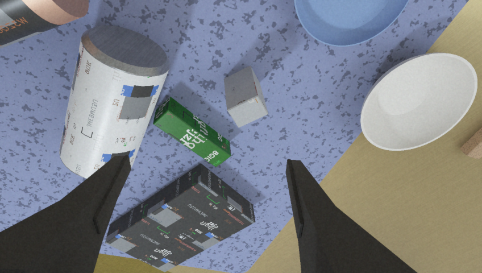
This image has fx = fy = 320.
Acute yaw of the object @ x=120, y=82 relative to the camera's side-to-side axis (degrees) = 64 degrees
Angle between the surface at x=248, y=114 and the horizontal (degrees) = 0 degrees
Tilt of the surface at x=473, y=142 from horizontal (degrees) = 90 degrees
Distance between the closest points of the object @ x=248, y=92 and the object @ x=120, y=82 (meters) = 0.053 m
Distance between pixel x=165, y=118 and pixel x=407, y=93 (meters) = 0.247 m
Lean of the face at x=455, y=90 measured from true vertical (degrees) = 44 degrees
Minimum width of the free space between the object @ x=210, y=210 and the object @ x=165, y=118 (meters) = 0.022 m
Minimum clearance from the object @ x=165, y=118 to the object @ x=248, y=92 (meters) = 0.044 m
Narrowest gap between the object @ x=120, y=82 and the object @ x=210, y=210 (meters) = 0.067 m
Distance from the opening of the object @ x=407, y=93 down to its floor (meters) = 0.027 m
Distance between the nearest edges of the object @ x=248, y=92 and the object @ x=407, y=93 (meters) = 0.096 m
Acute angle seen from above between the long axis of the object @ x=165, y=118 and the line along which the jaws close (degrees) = 46 degrees
